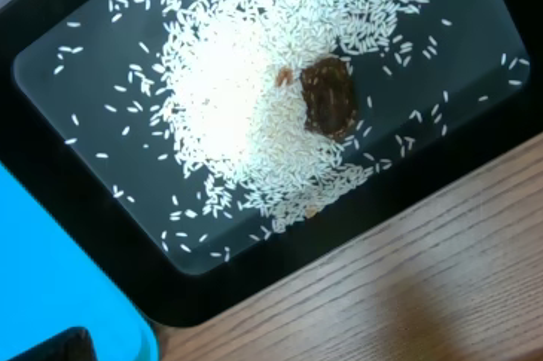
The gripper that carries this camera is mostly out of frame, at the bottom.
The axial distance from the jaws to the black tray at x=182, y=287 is 178 millimetres.
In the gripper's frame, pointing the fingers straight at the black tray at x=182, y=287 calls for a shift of 92 millimetres left and 119 millimetres down.
